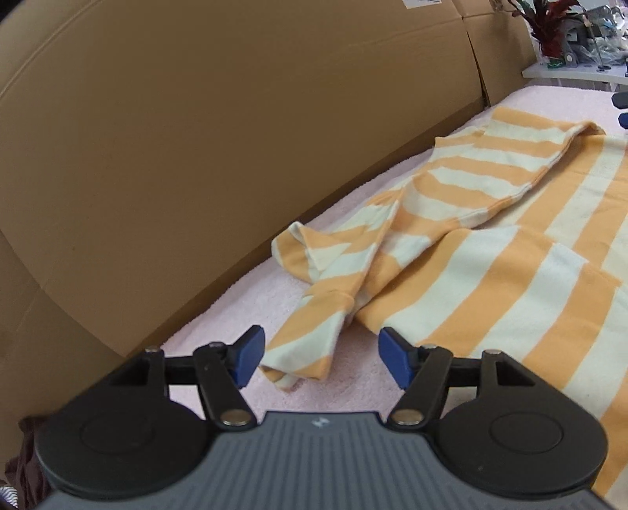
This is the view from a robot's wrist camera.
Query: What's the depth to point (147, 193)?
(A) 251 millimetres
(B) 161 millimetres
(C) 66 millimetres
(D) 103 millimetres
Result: A
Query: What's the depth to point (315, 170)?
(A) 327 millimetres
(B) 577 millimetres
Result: A
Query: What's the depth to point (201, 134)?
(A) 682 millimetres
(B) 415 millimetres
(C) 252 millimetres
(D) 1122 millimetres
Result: C
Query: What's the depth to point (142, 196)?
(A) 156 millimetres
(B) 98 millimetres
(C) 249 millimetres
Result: C
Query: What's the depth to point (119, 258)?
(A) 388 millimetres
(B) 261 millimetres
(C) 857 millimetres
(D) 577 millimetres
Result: B
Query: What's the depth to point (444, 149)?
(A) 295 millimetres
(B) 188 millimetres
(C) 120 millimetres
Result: A
